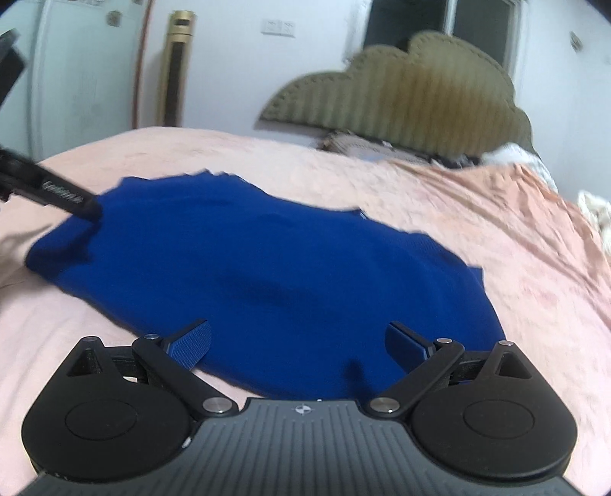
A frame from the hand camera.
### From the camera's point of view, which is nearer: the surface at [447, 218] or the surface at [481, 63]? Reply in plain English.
Between the surface at [447, 218] and the surface at [481, 63], the one more in the foreground is the surface at [447, 218].

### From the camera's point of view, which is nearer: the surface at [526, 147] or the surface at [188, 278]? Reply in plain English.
Between the surface at [526, 147] and the surface at [188, 278], the one more in the foreground is the surface at [188, 278].

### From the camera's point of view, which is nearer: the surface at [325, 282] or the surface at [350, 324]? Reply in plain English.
Between the surface at [325, 282] and the surface at [350, 324], the one more in the foreground is the surface at [350, 324].

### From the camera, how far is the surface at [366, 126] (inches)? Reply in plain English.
From the lens, the surface at [366, 126] is about 54.6 inches away.

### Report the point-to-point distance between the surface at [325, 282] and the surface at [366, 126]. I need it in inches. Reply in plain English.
The distance separating the surface at [325, 282] and the surface at [366, 126] is roughly 55.3 inches.

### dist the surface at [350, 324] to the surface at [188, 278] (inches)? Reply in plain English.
As the crow flies, the surface at [350, 324] to the surface at [188, 278] is 4.9 inches.

